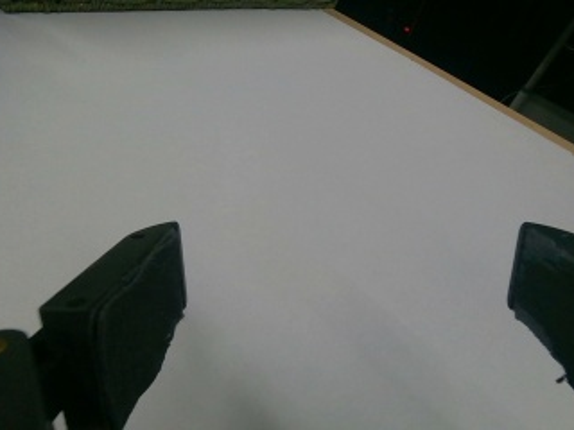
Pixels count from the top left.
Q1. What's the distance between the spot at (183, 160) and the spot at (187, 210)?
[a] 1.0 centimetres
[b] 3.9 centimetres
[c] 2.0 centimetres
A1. b

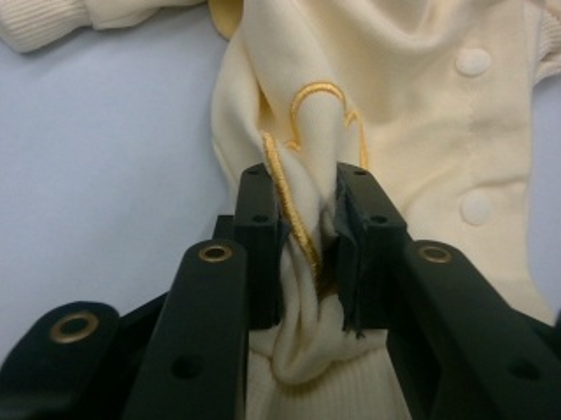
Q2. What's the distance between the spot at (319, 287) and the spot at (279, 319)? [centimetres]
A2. 1.3 centimetres

